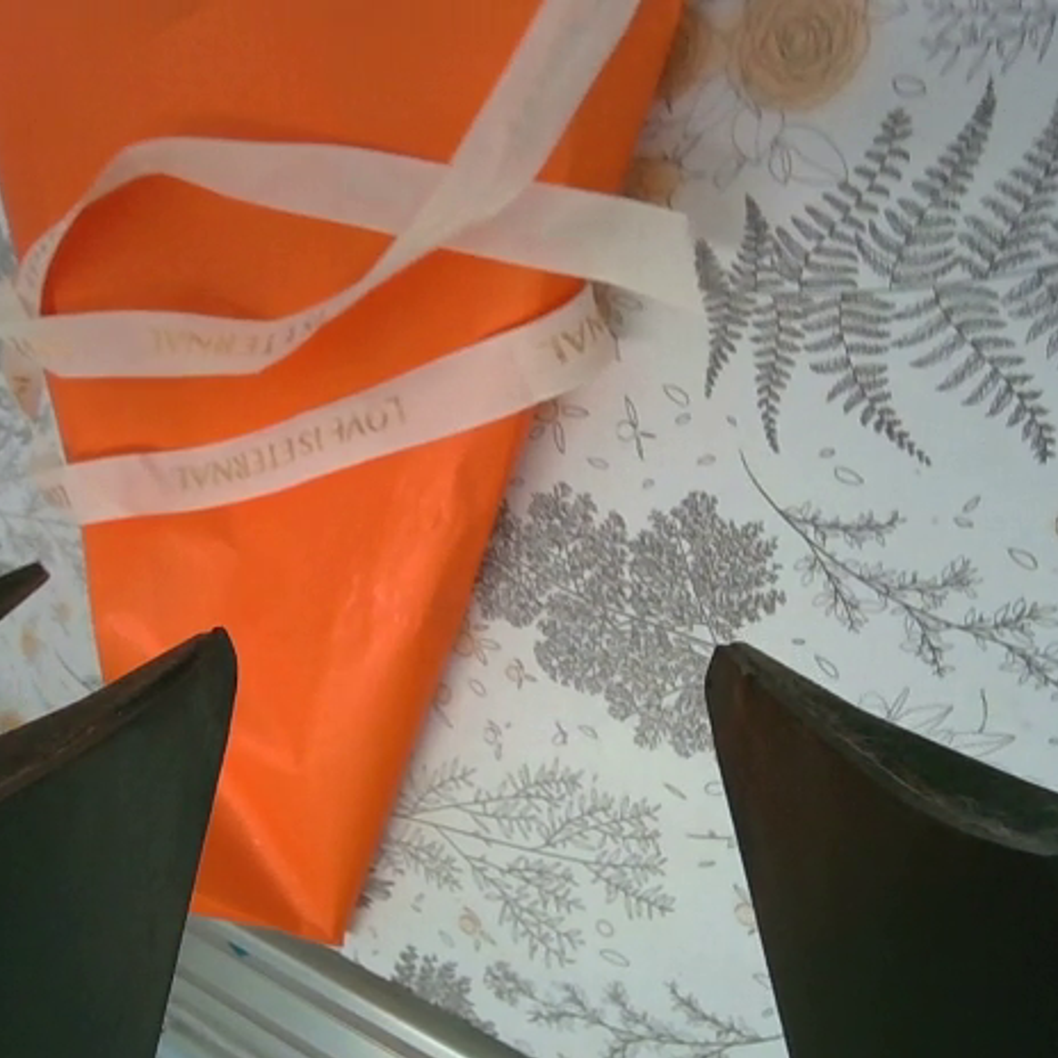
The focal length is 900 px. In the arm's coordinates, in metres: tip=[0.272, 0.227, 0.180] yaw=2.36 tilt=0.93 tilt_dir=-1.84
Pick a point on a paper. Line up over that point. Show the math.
Paper: pixel (258, 628)
Going straight down, the gripper lands at: (758, 561)
Offset right in the image ≈ -0.183 m
Offset up in the image ≈ -0.035 m
Image right, in the arm's axes = (cos(yaw), sin(yaw)) = (cos(2.36), sin(2.36)) = (-0.710, 0.704)
Image up, in the arm's axes = (-sin(yaw), cos(yaw)) = (-0.704, -0.710)
Move = offset right · image right + offset up · image up = -0.183 · (-0.710, 0.704) + (-0.035) · (-0.704, -0.710) = (0.155, -0.104) m
Target = tip + move = (0.272, 0.227) + (0.155, -0.104) = (0.427, 0.123) m
Length of the move = √(0.155² + (-0.104)²) = 0.187 m
Lined up before the move (within 0.02 m)? 0.187 ≥ 0.02, so no
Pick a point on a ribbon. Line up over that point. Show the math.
Ribbon: pixel (327, 432)
Going straight down, the gripper lands at: (758, 561)
Offset right in the image ≈ -0.141 m
Offset up in the image ≈ 0.041 m
Image right, in the arm's axes = (cos(yaw), sin(yaw)) = (cos(2.36), sin(2.36)) = (-0.710, 0.704)
Image up, in the arm's axes = (-sin(yaw), cos(yaw)) = (-0.704, -0.710)
Move = offset right · image right + offset up · image up = -0.141 · (-0.710, 0.704) + 0.041 · (-0.704, -0.710) = (0.071, -0.128) m
Target = tip + move = (0.272, 0.227) + (0.071, -0.128) = (0.343, 0.099) m
Length of the move = √(0.071² + (-0.128)²) = 0.146 m
Lined up before the move (within 0.02 m)? 0.146 ≥ 0.02, so no
